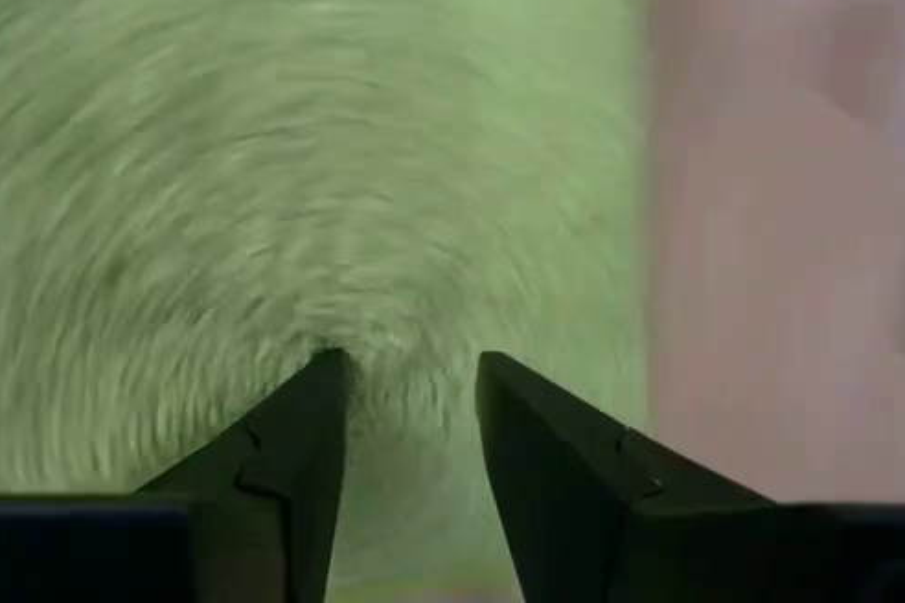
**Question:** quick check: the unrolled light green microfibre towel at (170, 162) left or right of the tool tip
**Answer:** Left, that's it.

